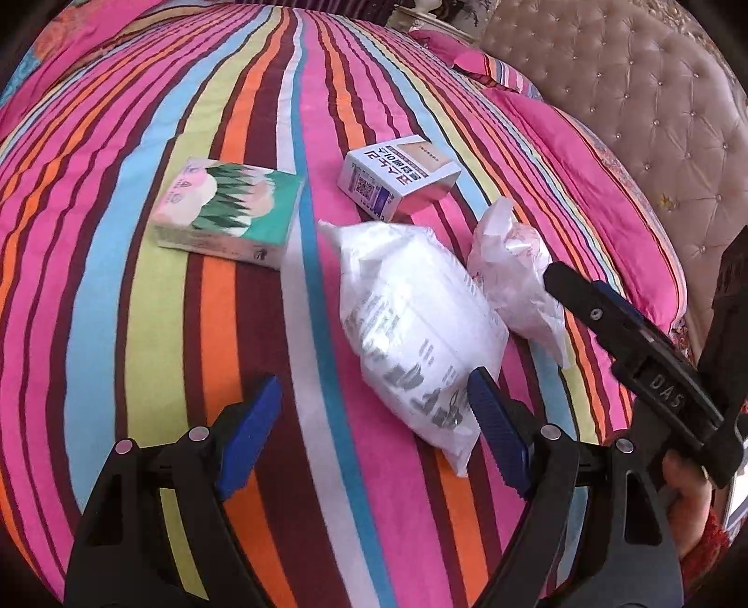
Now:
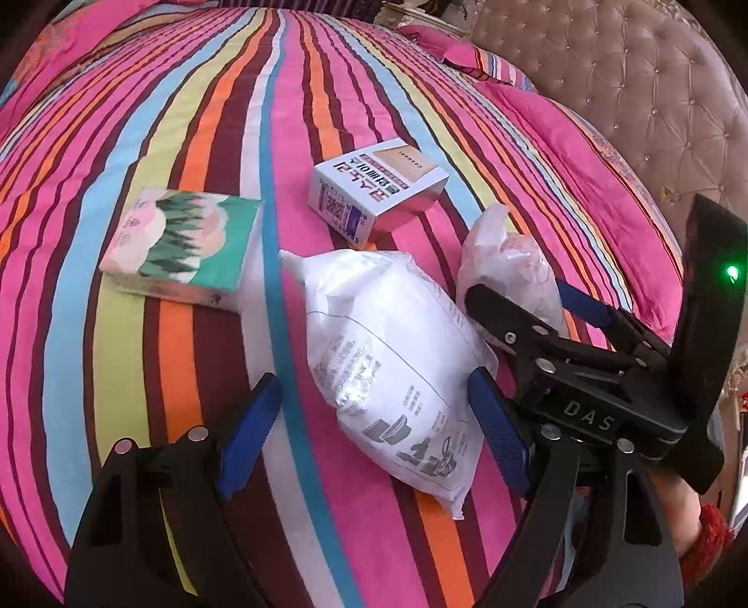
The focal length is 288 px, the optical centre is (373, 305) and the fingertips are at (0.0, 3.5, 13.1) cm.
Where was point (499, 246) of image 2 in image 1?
[504, 236]
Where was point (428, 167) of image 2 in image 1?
[444, 161]
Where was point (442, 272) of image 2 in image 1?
[454, 253]
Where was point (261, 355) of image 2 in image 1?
[298, 308]
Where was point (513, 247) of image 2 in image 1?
[516, 237]
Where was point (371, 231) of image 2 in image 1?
[396, 211]
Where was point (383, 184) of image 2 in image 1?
[407, 172]
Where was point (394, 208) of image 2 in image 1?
[415, 193]
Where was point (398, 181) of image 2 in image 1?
[419, 170]
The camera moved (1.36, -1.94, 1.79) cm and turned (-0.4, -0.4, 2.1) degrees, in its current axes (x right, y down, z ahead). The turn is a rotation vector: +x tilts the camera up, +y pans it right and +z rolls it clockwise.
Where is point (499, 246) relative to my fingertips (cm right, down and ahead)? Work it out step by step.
Match in image 1: (504, 236)
Lens distortion: too large to triangulate
Estimated depth ≈ 13.7 cm
Right of the camera ≈ 6.6 cm
Down from the camera ≈ -3.1 cm
From the fingertips = (right, down, depth) − fingertips = (6.6, -3.1, 13.7) − (0.0, 3.5, 13.1) = (6.6, -6.6, 0.6) cm
Between the fingers? no
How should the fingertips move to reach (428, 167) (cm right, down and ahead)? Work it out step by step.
Match in image 1: (444, 161)
Lens distortion: too large to triangulate
Estimated depth ≈ 16.6 cm
Right of the camera ≈ 3.5 cm
Down from the camera ≈ -8.8 cm
From the fingertips = (right, down, depth) − fingertips = (3.5, -8.8, 16.6) − (0.0, 3.5, 13.1) = (3.5, -12.3, 3.5) cm
Between the fingers? no
